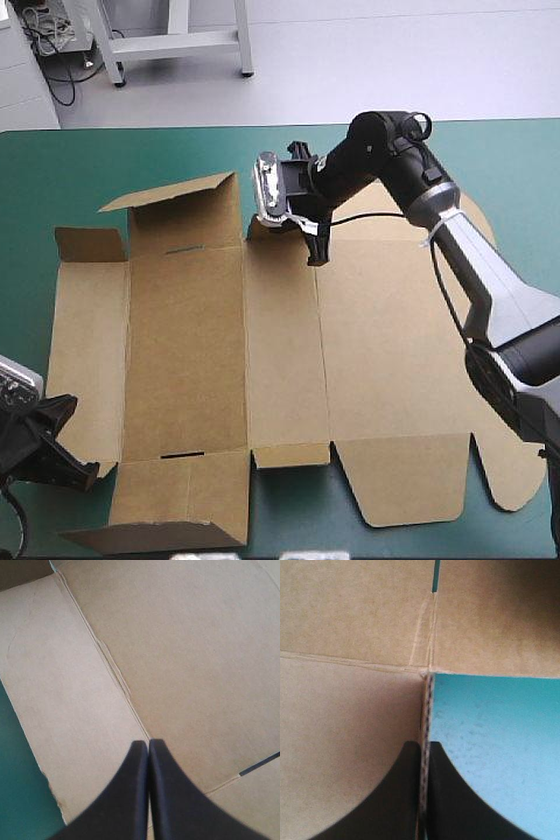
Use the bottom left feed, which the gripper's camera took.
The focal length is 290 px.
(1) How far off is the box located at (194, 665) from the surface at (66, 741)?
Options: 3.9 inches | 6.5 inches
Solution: 6.5 inches
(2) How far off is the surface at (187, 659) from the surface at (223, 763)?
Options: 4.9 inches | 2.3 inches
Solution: 4.9 inches
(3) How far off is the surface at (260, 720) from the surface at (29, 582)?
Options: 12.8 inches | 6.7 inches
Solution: 12.8 inches
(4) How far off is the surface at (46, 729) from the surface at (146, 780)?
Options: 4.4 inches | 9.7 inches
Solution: 9.7 inches
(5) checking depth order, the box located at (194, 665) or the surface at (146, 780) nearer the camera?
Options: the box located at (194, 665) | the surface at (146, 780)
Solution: the surface at (146, 780)
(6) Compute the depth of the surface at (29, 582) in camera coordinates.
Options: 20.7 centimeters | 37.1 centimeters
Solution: 37.1 centimeters
